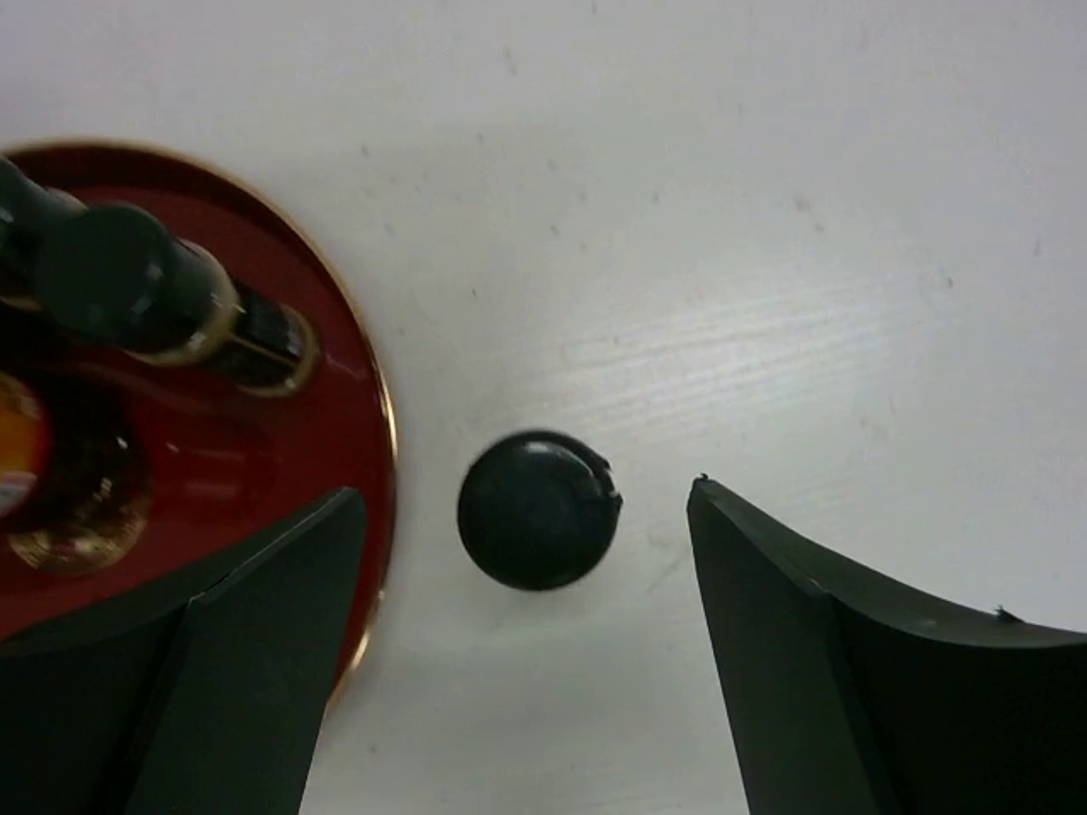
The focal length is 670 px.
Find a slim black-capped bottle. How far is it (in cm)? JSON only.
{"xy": [138, 289], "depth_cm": 18.1}
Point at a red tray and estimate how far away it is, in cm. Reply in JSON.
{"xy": [326, 437], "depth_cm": 27.9}
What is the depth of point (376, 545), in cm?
26.2
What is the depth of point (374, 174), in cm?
29.9
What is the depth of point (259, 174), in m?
0.304
